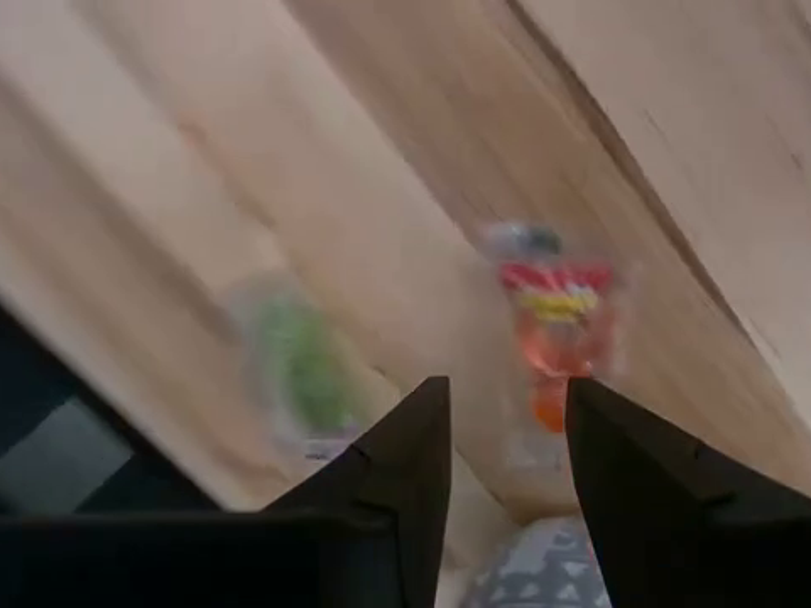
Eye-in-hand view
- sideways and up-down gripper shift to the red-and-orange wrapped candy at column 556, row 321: 0.5in to the right, 0.1in up.
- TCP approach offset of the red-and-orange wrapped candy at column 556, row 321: 1.4in.
